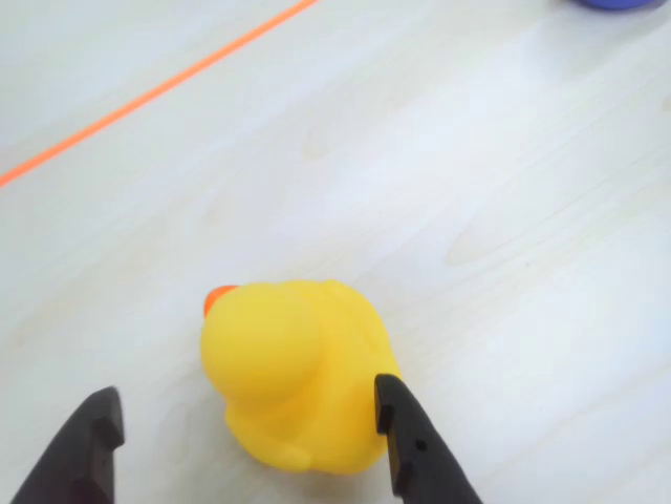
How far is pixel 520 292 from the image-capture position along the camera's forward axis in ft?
0.47

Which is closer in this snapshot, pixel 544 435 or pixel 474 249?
pixel 544 435

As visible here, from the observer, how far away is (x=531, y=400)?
0.12 metres

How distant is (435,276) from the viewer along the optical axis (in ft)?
0.51

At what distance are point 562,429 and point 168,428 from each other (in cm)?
14.0

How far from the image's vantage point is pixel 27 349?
6.62 inches

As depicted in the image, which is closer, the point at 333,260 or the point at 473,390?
the point at 473,390

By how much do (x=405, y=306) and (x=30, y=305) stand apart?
0.580 ft

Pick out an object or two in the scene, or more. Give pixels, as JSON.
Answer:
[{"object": "small yellow rubber duck", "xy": [295, 373]}]

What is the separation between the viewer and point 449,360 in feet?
0.45

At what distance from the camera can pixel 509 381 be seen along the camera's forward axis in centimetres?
12.8

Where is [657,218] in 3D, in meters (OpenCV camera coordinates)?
(0.147, -0.024, 0.149)

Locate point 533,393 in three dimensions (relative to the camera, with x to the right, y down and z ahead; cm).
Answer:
(7.8, 4.0, 12.6)

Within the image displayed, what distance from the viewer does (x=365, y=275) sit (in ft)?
0.53

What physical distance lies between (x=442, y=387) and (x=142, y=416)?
0.384ft

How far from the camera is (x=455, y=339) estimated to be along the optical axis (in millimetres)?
139
